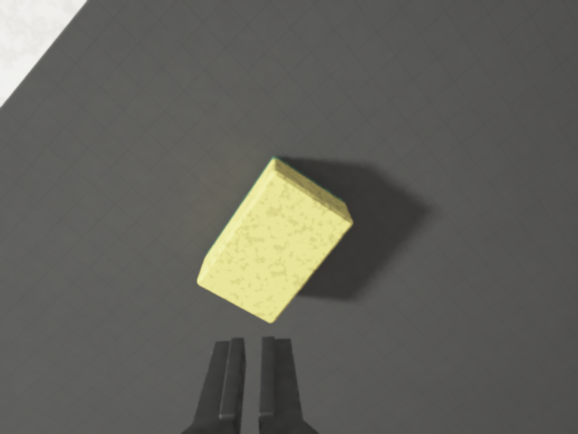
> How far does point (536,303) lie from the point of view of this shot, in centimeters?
30.6 cm
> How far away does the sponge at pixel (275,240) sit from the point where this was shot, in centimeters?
23.9 cm
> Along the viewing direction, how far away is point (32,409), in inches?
13.2 in
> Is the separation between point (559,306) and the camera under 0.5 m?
yes
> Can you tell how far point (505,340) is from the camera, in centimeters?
31.9 cm
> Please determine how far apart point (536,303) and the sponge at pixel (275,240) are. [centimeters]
21.5 cm
